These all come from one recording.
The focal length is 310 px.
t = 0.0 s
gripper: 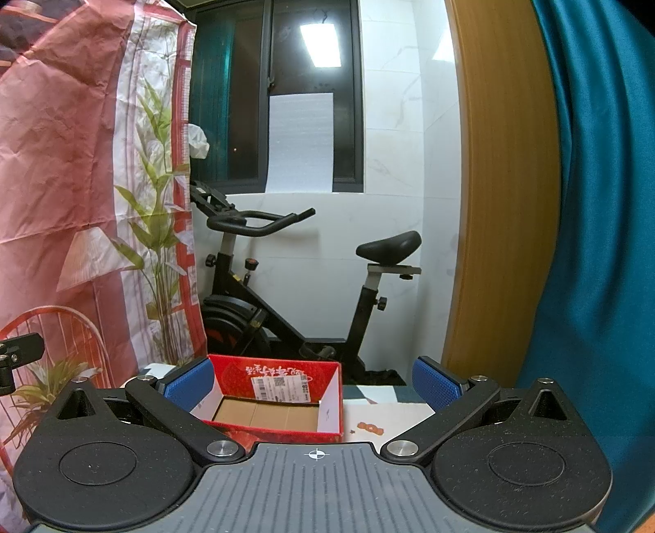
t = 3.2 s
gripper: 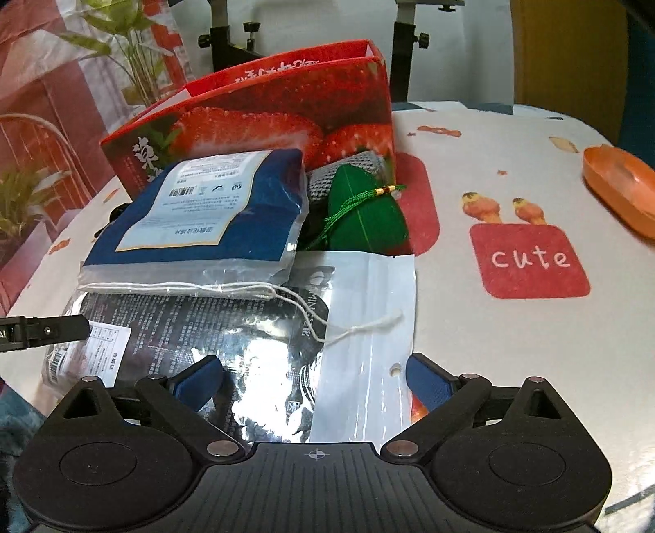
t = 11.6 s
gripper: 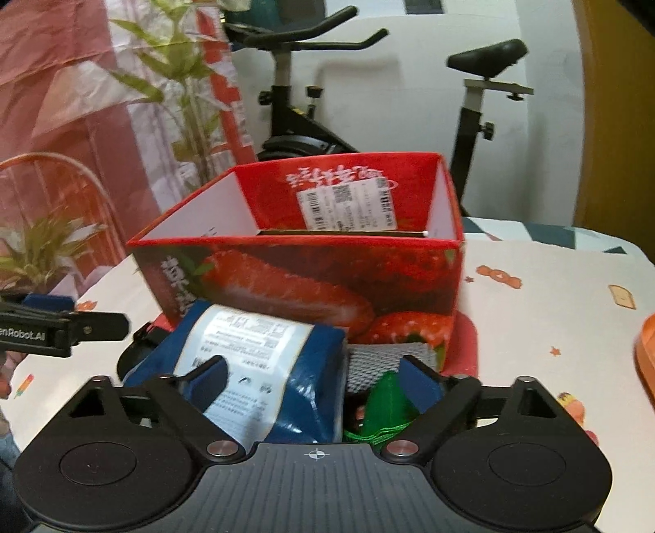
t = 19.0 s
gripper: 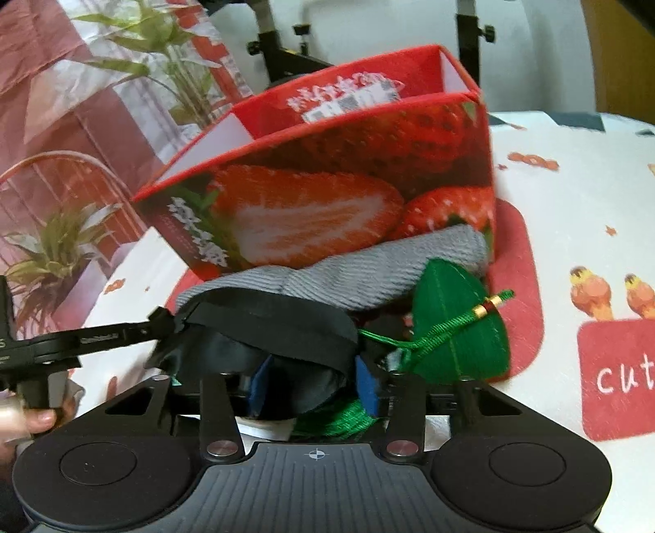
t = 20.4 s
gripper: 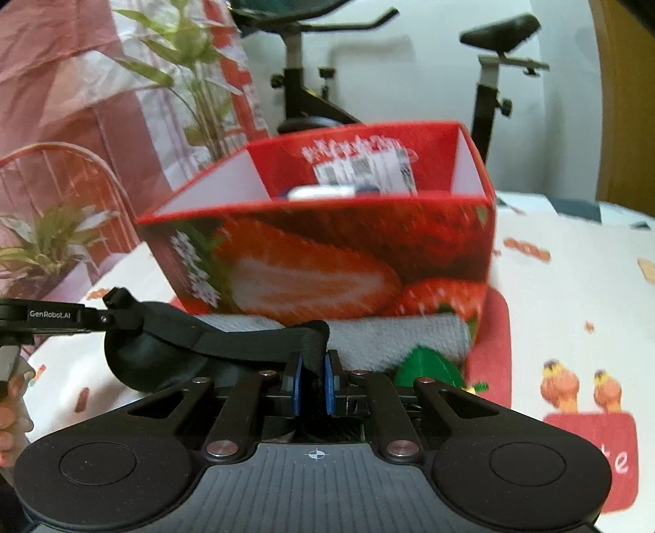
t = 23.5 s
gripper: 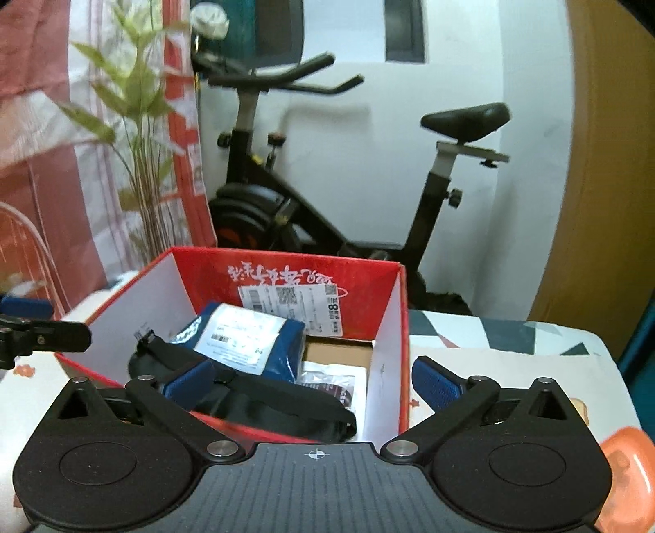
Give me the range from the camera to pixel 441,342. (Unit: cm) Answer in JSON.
{"value_cm": 40}
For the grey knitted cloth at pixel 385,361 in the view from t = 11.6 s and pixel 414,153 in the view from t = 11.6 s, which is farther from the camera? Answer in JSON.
{"value": "pixel 414,153 in the view from t = 11.6 s"}
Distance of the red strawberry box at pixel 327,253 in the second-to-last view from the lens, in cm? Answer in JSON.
{"value_cm": 20}
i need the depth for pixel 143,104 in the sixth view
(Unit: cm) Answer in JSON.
{"value_cm": 52}
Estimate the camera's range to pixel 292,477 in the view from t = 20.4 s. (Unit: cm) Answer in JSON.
{"value_cm": 5}
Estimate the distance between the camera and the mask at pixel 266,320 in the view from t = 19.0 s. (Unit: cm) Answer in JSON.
{"value_cm": 18}
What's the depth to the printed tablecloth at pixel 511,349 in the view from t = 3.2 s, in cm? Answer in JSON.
{"value_cm": 15}
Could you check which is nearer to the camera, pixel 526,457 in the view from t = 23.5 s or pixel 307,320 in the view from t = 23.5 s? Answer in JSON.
{"value": "pixel 526,457 in the view from t = 23.5 s"}
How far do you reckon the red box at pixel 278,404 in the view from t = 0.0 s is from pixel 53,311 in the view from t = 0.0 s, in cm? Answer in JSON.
{"value_cm": 56}
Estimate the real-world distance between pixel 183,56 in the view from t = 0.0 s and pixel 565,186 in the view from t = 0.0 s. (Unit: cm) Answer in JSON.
{"value_cm": 130}
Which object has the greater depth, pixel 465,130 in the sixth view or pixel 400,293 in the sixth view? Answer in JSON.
{"value": "pixel 465,130 in the sixth view"}
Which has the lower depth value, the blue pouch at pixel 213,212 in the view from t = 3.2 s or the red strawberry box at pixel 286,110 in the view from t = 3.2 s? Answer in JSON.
{"value": "blue pouch"}
